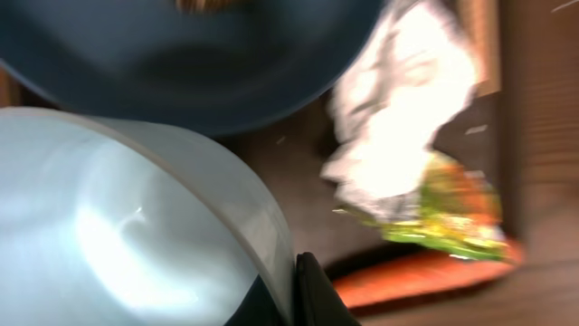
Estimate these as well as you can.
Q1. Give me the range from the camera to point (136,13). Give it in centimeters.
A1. Roughly 16.2 centimeters from the viewpoint.

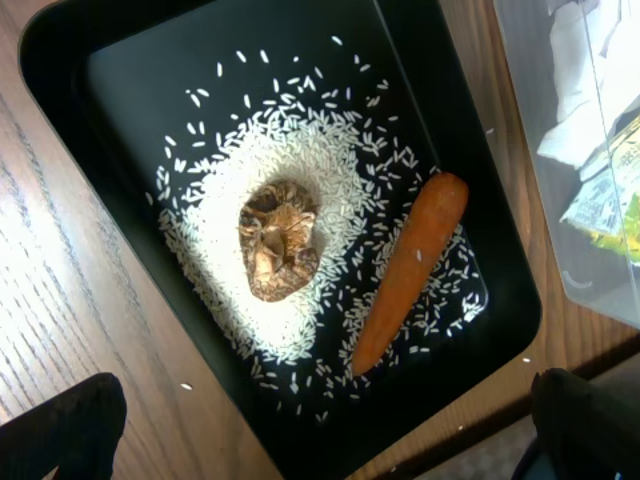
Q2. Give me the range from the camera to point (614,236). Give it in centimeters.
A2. Roughly 26.1 centimeters from the viewpoint.

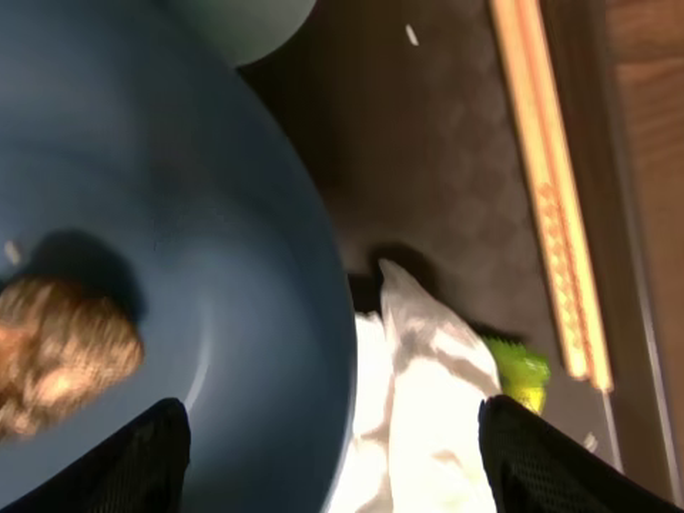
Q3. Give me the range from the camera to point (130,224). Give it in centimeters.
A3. Roughly 14.6 centimeters from the viewpoint.

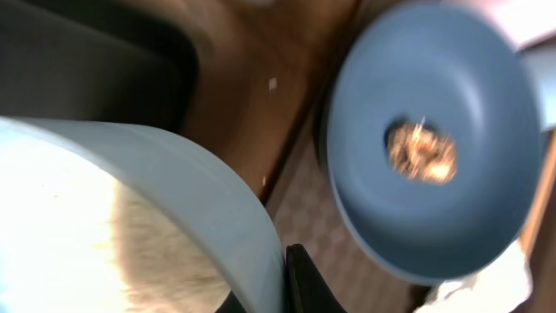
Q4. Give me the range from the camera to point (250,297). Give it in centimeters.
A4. Roughly 5.9 centimeters from the viewpoint.

